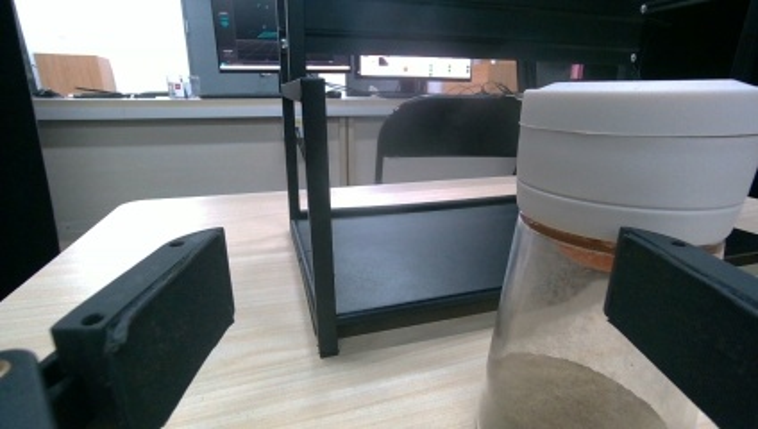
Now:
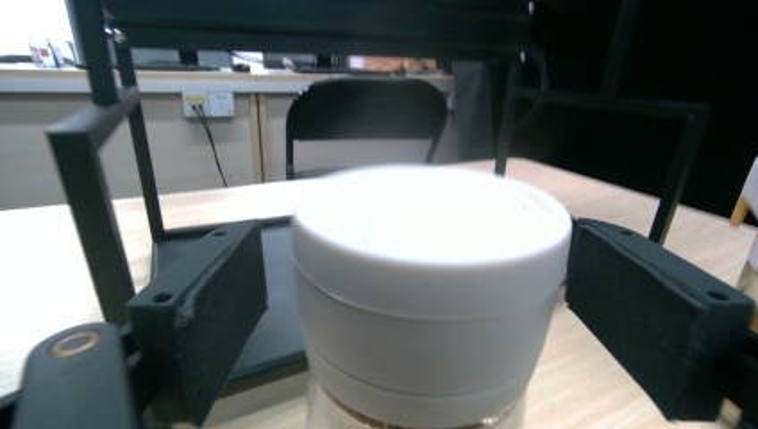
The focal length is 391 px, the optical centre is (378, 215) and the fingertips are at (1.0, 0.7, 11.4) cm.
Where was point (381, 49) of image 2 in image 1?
[490, 52]
